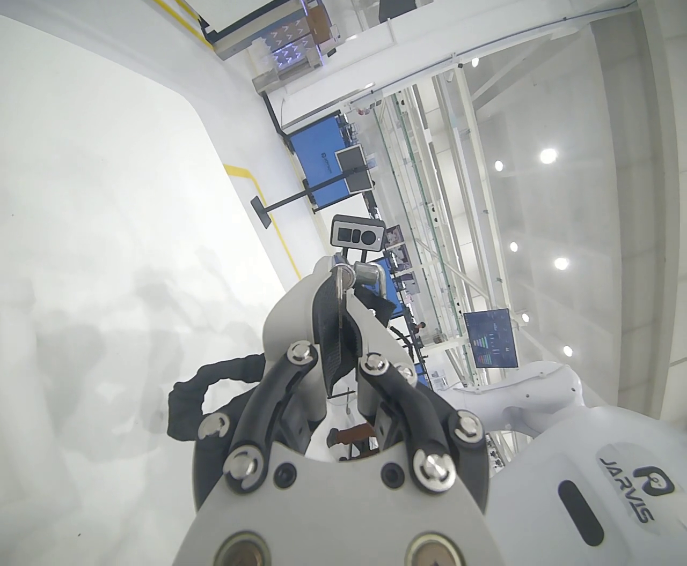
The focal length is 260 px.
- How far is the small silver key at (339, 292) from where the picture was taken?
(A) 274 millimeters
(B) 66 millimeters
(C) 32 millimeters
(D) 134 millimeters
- (D) 134 millimeters
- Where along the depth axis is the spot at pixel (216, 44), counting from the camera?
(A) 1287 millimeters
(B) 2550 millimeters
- (B) 2550 millimeters
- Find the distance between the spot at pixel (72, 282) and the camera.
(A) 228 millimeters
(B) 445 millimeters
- (A) 228 millimeters
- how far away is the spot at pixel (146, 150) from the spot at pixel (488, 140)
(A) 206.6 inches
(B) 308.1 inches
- (A) 206.6 inches
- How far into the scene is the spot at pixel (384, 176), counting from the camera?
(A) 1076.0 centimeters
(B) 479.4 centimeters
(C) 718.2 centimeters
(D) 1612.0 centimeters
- (B) 479.4 centimeters
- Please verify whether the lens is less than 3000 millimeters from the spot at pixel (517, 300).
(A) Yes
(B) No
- (B) No
